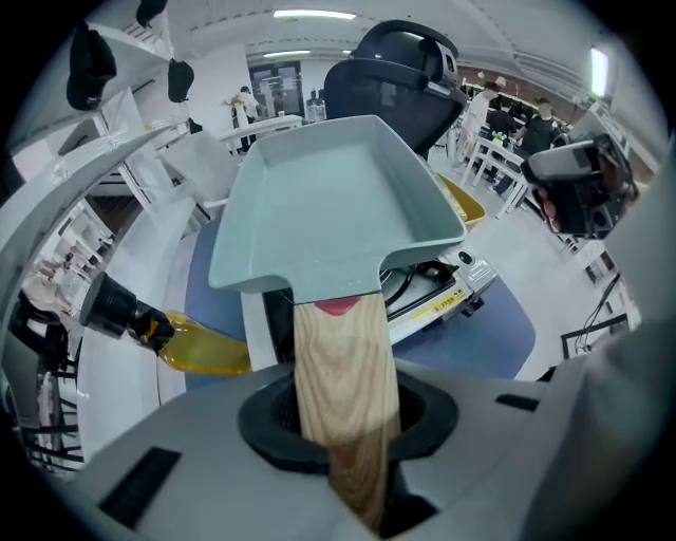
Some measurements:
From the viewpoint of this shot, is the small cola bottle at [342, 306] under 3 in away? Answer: No small cola bottle in view, so I can't say.
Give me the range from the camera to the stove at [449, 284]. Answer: about 6.7 in
